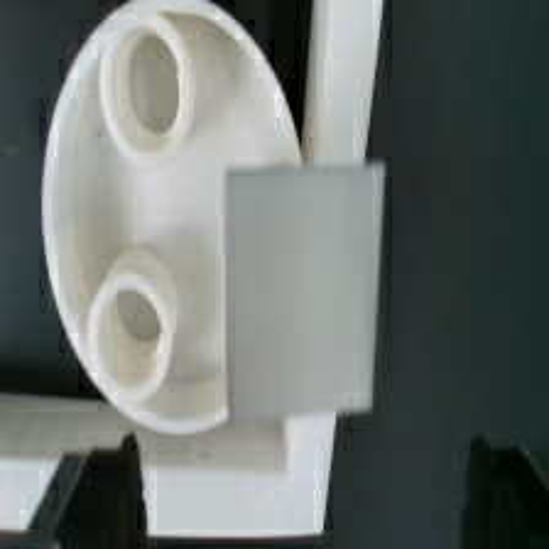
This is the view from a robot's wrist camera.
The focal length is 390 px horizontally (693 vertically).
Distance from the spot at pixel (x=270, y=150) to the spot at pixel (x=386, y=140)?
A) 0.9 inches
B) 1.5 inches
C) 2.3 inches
C) 2.3 inches

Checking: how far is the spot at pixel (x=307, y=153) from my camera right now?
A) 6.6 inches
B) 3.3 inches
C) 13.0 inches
A) 6.6 inches

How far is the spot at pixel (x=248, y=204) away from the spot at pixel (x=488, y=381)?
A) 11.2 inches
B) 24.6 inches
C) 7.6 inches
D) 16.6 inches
C) 7.6 inches

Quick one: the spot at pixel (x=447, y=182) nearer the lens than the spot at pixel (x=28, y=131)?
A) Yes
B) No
B) No

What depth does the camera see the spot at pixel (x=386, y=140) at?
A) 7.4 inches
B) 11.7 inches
A) 7.4 inches

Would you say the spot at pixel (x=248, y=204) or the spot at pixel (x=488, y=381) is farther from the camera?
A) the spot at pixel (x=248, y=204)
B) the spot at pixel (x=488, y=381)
B) the spot at pixel (x=488, y=381)

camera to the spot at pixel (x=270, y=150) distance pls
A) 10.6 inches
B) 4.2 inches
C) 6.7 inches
C) 6.7 inches

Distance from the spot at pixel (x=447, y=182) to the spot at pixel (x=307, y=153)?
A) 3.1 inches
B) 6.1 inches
A) 3.1 inches

